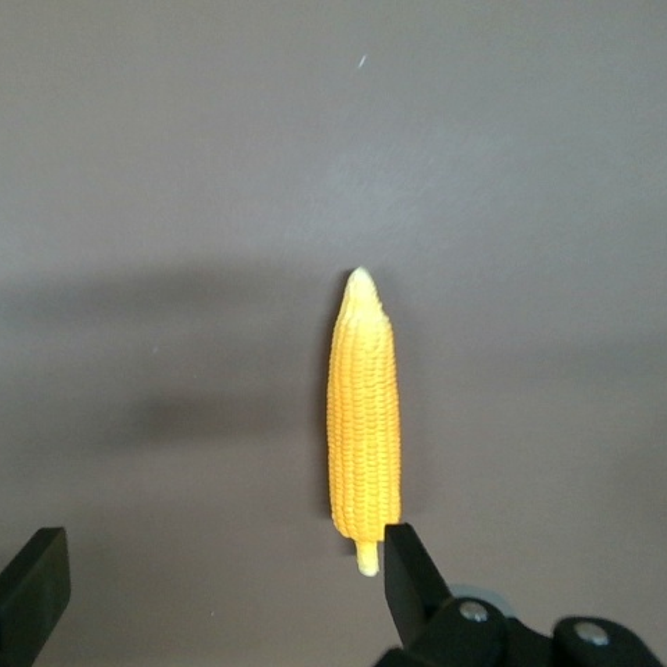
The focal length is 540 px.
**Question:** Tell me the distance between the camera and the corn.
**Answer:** 33.8 cm.

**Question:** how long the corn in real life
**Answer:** 21.2 cm.

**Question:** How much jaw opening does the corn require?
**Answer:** 4.6 cm.

